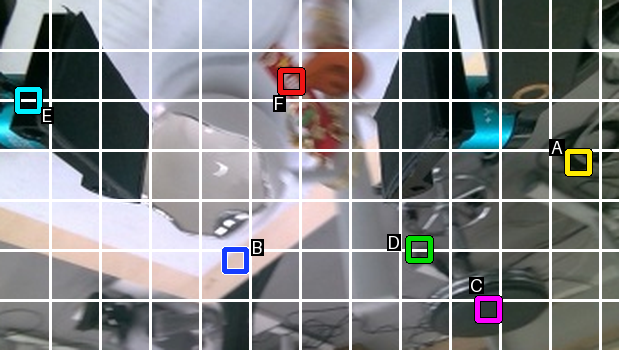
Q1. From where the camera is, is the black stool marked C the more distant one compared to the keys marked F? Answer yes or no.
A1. yes

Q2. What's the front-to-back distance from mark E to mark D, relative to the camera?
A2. around 163.4 cm

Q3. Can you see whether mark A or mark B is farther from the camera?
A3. mark A

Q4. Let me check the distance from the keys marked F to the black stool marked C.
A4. around 99.5 cm

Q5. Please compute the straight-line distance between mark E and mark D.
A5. around 174.9 cm

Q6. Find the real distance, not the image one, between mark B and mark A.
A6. around 129.9 cm

